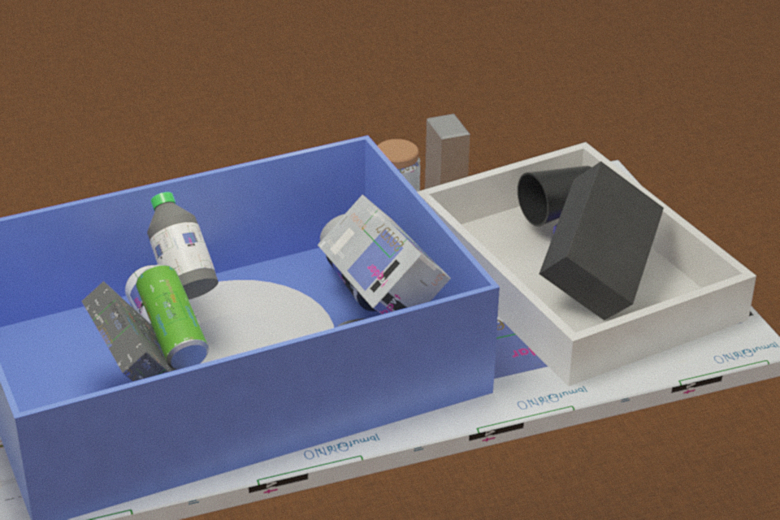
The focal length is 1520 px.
The distance from the camera to the point at (224, 181) is 2.09 meters.
The camera is separated from the box at (382, 259) by 1.88 meters.
From where the picture was taken, the cup at (546, 192) is about 2.19 meters away.
The can at (171, 317) is at a depth of 1.82 meters.
Checking the point at (645, 182) against the point at (611, 32), the one with less depth is the point at (645, 182).
The estimated distance from the box at (382, 259) to the can at (171, 317) is 0.27 meters.
The estimated depth of the point at (575, 5) from the camera is 5.05 meters.
